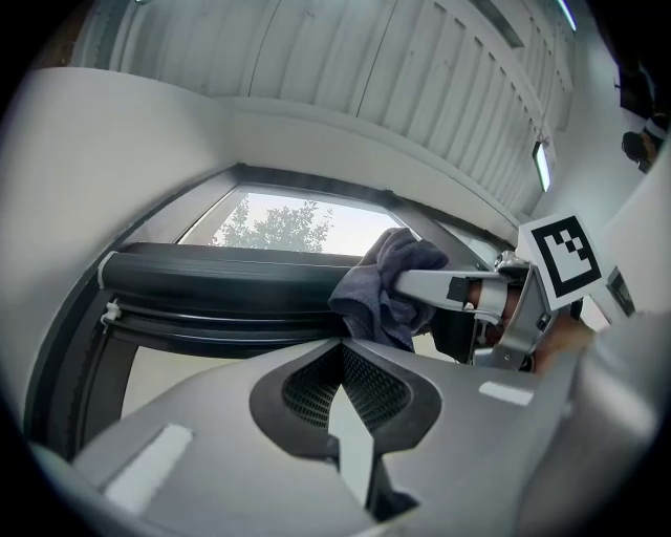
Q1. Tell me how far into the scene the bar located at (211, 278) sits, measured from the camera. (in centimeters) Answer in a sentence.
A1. Relative to the camera, the bar located at (211, 278) sits at a depth of 13.5 centimeters.

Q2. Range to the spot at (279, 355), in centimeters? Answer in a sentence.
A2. From where the picture was taken, the spot at (279, 355) is about 7.6 centimeters away.

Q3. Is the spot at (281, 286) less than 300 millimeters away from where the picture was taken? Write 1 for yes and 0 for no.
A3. 1

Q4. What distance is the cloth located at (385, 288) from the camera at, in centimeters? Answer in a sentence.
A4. The distance between the lens and the cloth located at (385, 288) is 14.4 centimeters.

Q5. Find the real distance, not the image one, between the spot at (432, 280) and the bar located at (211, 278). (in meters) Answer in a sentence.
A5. The distance separating the spot at (432, 280) and the bar located at (211, 278) is roughly 0.209 meters.

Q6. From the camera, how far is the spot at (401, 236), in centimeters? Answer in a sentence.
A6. From where the picture was taken, the spot at (401, 236) is about 15.0 centimeters away.

